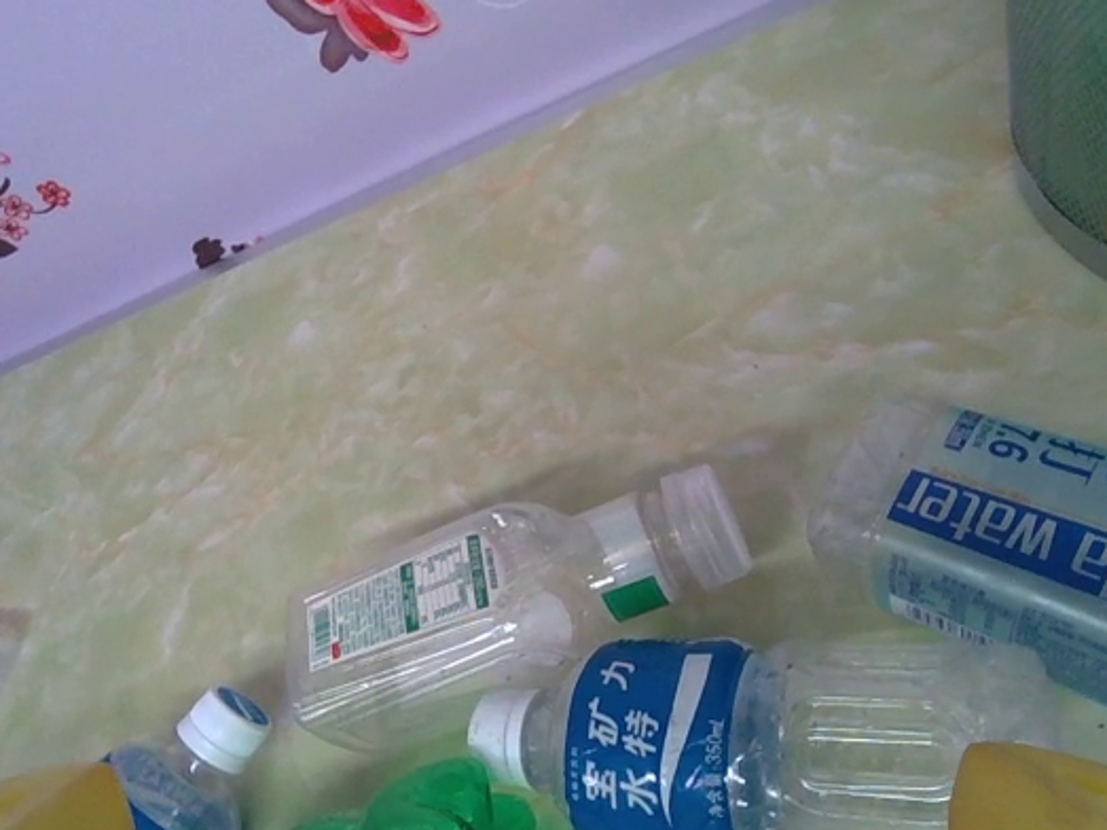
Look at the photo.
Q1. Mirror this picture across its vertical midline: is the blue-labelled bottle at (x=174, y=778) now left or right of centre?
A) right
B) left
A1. A)

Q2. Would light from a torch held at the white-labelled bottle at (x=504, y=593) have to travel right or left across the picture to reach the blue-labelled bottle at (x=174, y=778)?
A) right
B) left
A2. B)

